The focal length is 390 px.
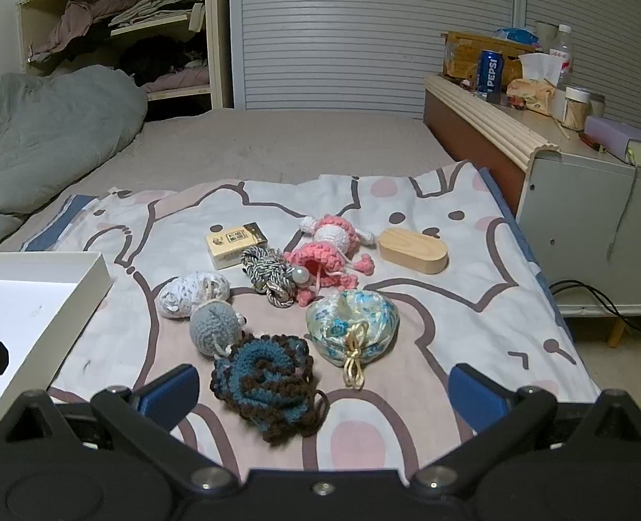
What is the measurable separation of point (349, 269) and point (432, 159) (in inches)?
16.65

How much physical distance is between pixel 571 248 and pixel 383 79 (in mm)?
845

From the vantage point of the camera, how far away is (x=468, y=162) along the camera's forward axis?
592mm

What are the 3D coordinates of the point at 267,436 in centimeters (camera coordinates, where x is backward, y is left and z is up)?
(-26.6, 4.0, -13.1)

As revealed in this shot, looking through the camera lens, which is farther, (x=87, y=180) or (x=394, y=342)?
(x=87, y=180)

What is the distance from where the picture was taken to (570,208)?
448 millimetres

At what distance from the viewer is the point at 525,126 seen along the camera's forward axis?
488 millimetres

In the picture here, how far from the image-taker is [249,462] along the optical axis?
0.845ft

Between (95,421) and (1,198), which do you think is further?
(1,198)

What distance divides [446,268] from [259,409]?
0.958 ft

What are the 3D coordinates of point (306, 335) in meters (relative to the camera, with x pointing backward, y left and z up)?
(-0.377, 0.014, -0.074)

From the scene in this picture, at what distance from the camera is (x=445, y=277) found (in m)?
0.44

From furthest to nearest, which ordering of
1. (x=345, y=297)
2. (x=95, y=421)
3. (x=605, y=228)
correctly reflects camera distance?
(x=605, y=228), (x=345, y=297), (x=95, y=421)

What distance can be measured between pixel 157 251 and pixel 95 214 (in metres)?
0.20

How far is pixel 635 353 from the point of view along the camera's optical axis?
590 mm

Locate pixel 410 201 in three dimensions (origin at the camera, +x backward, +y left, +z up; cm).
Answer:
(-56.8, -13.5, 8.9)

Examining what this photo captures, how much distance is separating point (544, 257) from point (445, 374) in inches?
11.78

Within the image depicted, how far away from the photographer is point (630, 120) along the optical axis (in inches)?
40.34

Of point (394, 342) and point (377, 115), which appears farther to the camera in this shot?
point (377, 115)

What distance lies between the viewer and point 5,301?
41.5 cm

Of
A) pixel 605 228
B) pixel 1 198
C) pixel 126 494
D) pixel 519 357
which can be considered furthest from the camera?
pixel 1 198

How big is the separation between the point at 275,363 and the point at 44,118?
3.294ft

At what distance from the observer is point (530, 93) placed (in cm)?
69.7
